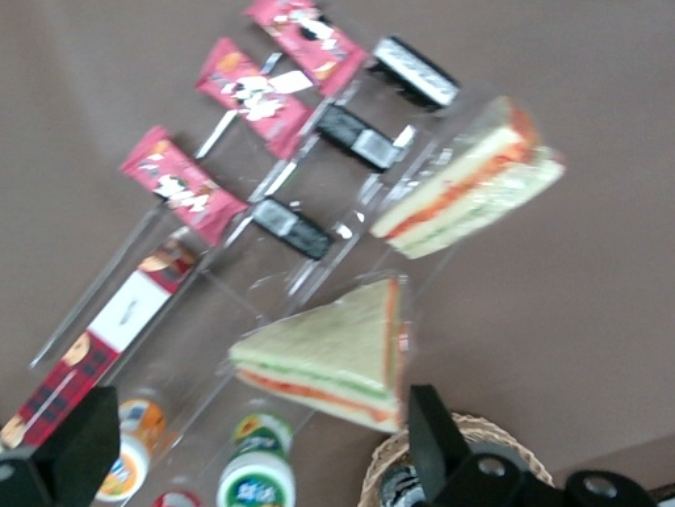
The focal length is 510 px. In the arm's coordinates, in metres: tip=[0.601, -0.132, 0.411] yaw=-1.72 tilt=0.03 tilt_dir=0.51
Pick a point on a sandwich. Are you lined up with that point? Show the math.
Sandwich: at (332, 355)
Where the gripper would land: (295, 244)
Gap right in the picture ≈ 0.028 m
Gap up in the picture ≈ -0.069 m
Picture right, in the arm's axes = (cos(yaw), sin(yaw)) = (cos(-1.72), sin(-1.72)) = (-0.149, -0.989)
Picture up, in the arm's axes = (-sin(yaw), cos(yaw)) = (0.989, -0.149)
Move = gap right × picture right + gap up × picture up = 0.028 × (-0.149, -0.989) + (-0.069) × (0.989, -0.149) = (-0.072, -0.017) m
Target = tip + move = (0.601, -0.132) + (-0.072, -0.017) = (0.529, -0.149) m
Distance to move = √((-0.072)² + (-0.017)²) = 0.074 m
Lined up (within 0.02 m)? 0.074 ≥ 0.02, so no
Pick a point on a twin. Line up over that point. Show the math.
Twin: at (470, 180)
Where the gripper would land: (295, 244)
Gap right in the picture ≈ 0.123 m
Gap up in the picture ≈ 0.055 m
Picture right, in the arm's axes = (cos(yaw), sin(yaw)) = (cos(-1.72), sin(-1.72)) = (-0.149, -0.989)
Picture up, in the arm's axes = (-sin(yaw), cos(yaw)) = (0.989, -0.149)
Move = gap right × picture right + gap up × picture up = 0.123 × (-0.149, -0.989) + 0.055 × (0.989, -0.149) = (0.036, -0.130) m
Target = tip + move = (0.601, -0.132) + (0.036, -0.130) = (0.637, -0.262) m
Distance to move = √(0.036² + (-0.130)²) = 0.135 m
Already lined up (within 0.02 m)? 0.135 ≥ 0.02, so no
